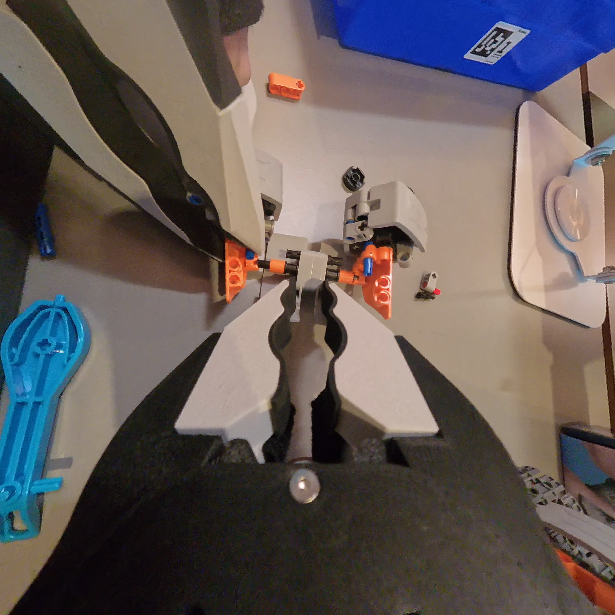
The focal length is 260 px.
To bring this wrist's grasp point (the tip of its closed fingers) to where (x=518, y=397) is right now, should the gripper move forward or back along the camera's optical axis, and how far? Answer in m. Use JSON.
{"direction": "forward", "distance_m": 0.080}

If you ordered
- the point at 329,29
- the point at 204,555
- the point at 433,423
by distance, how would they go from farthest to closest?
the point at 329,29 > the point at 433,423 > the point at 204,555

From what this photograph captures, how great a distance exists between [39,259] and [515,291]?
13.59 inches

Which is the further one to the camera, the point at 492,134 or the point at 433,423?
the point at 492,134

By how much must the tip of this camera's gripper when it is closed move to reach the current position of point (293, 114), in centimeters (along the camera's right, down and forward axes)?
(-1.0, -11.5, 2.2)

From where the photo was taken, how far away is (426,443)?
0.199ft

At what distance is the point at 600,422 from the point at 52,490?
17.91 inches

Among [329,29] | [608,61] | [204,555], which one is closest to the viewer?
[204,555]

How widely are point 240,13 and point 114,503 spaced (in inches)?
5.11

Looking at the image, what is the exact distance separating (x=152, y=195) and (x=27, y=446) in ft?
0.36

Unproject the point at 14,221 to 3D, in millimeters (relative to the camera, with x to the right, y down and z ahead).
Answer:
(-123, -36, 108)

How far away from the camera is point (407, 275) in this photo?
7.81 inches

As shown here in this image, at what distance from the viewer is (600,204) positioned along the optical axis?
1.037 feet

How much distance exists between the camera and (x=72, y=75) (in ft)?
0.25

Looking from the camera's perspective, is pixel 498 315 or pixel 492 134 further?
pixel 492 134

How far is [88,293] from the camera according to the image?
12.3 centimetres

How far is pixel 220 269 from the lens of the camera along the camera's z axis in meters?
0.15

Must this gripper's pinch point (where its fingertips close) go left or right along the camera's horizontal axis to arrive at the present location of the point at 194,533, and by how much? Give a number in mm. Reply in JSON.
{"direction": "left", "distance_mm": 19}

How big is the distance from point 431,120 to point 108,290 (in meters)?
0.28

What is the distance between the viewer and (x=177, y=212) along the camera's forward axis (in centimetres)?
11.1

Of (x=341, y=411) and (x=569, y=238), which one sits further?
(x=569, y=238)

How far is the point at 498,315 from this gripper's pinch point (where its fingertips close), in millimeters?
192

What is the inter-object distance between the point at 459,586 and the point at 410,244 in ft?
0.44

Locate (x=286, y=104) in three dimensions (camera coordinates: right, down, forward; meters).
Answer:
(-0.014, -0.136, 0.173)

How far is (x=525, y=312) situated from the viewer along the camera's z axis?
248 mm

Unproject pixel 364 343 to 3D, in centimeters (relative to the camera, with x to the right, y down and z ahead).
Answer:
(2.0, 1.2, 9.0)

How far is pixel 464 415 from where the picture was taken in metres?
0.07
